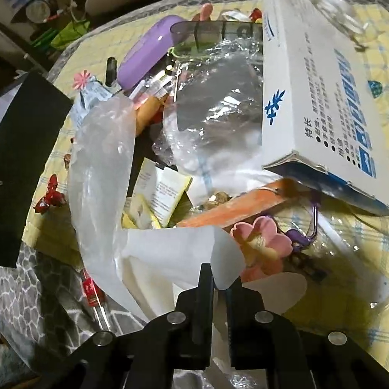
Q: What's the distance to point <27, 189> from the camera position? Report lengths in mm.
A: ~346mm.
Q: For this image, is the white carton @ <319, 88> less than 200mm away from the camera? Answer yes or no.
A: Yes.
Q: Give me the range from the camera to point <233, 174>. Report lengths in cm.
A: ~20.7cm.
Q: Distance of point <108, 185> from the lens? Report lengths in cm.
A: ~21.3cm.
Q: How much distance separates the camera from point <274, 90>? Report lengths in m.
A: ~0.125m.
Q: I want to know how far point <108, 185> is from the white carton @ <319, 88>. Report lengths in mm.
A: ~191mm.
